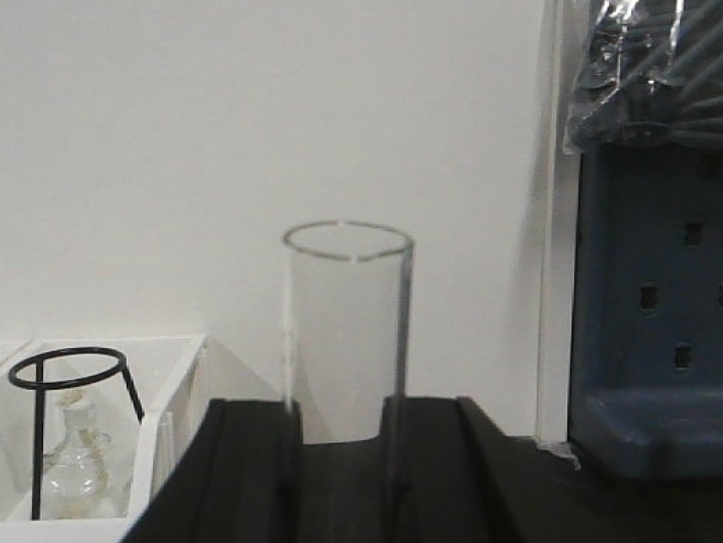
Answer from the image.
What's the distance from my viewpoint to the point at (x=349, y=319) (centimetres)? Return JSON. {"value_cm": 11.4}
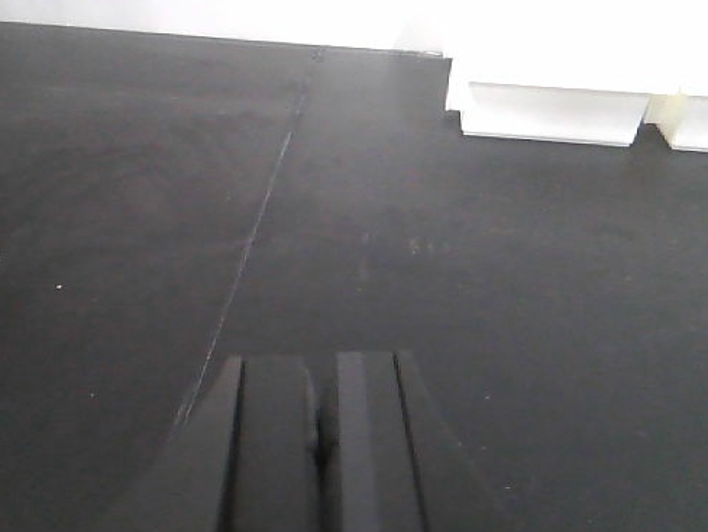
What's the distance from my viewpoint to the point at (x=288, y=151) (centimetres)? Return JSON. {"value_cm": 53.2}
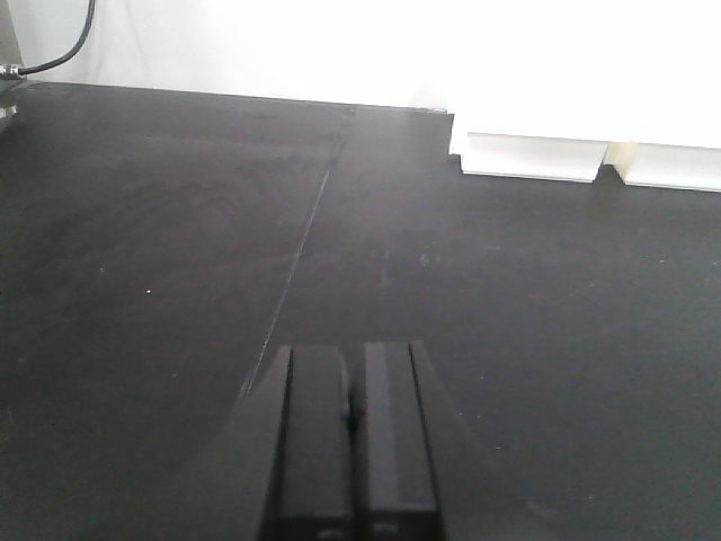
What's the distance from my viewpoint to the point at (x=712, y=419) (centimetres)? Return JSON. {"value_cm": 30.8}
